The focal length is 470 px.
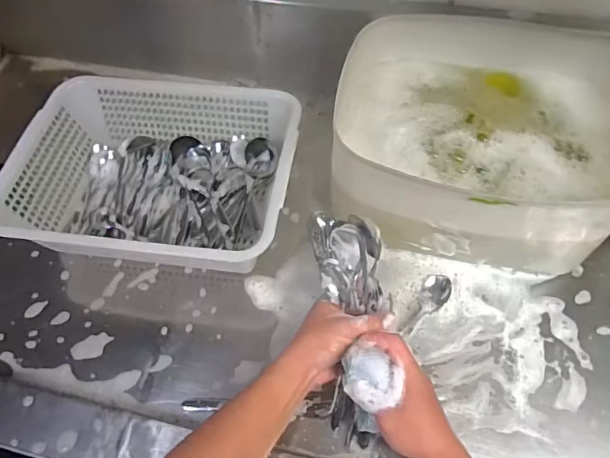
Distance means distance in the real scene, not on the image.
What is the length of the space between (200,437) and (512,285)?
452 mm

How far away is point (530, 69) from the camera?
27.94 inches

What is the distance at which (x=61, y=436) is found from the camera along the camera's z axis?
53.9cm

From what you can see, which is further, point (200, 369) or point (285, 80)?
point (285, 80)

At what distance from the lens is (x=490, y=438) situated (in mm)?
545

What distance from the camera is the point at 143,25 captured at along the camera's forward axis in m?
0.88

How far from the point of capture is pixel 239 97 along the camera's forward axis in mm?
744

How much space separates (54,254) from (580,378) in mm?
733

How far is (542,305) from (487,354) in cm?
10.8

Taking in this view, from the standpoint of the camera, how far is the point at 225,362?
1.972 ft

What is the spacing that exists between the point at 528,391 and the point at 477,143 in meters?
0.32

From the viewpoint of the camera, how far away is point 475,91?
0.70m

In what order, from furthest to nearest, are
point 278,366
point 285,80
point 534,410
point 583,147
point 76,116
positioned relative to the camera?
1. point 285,80
2. point 76,116
3. point 583,147
4. point 534,410
5. point 278,366

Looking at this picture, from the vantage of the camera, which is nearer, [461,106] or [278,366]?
[278,366]

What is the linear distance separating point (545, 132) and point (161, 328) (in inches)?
23.10

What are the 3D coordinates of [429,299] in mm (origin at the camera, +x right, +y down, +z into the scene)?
(165, 94, 625)

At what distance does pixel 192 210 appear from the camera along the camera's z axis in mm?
704

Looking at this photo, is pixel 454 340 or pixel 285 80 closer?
pixel 454 340

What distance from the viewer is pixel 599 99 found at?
2.151 feet

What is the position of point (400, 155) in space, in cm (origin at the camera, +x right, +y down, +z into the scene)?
(12.7, -9.7, 63.4)

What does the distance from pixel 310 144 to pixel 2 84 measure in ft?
1.98

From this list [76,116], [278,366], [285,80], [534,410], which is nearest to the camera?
[278,366]

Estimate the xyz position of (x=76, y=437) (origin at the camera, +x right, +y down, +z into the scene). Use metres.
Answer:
(-0.266, 0.243, 0.538)
